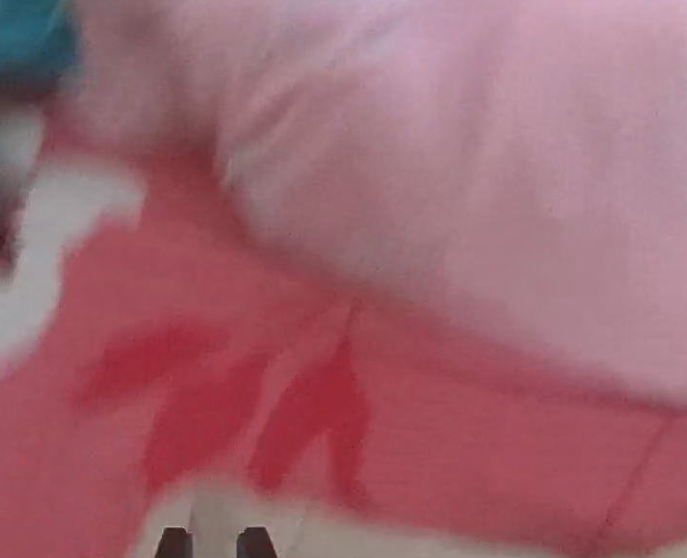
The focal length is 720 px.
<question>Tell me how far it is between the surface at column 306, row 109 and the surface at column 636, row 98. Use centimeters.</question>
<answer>around 11.4 centimeters</answer>
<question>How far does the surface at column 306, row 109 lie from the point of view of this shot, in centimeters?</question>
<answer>around 25.6 centimeters</answer>
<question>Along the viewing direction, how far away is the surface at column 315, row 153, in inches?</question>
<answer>around 10.2 inches</answer>
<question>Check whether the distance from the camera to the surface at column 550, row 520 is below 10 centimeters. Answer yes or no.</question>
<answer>no</answer>
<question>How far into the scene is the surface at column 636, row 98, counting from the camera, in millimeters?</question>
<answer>around 218 millimeters</answer>
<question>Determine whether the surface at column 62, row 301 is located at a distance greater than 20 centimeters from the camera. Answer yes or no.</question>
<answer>yes</answer>
